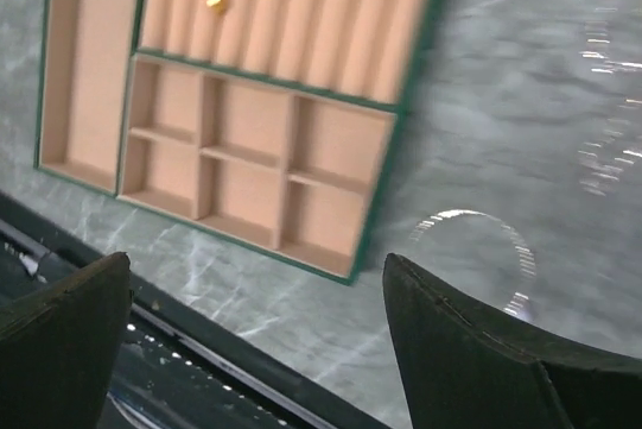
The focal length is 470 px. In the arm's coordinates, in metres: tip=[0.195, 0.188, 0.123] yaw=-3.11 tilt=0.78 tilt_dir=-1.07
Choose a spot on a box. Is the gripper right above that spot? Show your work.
Box: at (237, 106)
Going straight down, the gripper lands at: (348, 207)
Offset right in the image ≈ -0.061 m
Offset up in the image ≈ 0.052 m
Image right, in the arm's axes = (cos(yaw), sin(yaw)) = (cos(-3.11), sin(-3.11)) = (-1.000, -0.032)
Image up, in the arm's axes = (-sin(yaw), cos(yaw)) = (0.032, -1.000)
Move = offset right × image right + offset up × image up = -0.061 × (-1.000, -0.032) + 0.052 × (0.032, -1.000) = (0.063, -0.050) m
Goal = tip + move = (0.195, 0.188) + (0.063, -0.050) = (0.258, 0.138) m
Length of the move = √(0.063² + (-0.050)²) = 0.080 m
Lined up (within 0.02 m)? 0.080 ≥ 0.02, so no
